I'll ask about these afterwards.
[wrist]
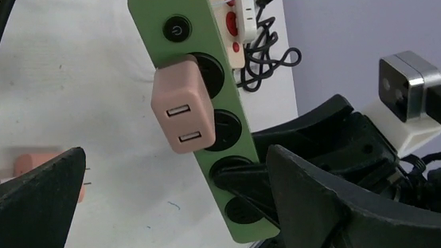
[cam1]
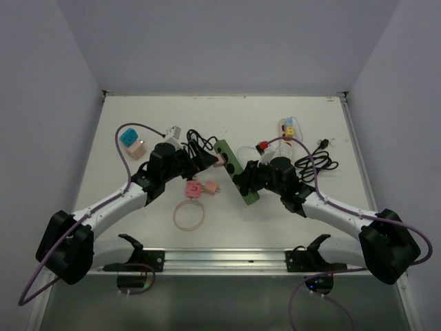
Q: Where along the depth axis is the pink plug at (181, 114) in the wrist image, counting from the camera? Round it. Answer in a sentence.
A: It's roughly 16 cm from the lens.
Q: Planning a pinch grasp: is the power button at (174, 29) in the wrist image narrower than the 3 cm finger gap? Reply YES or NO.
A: YES
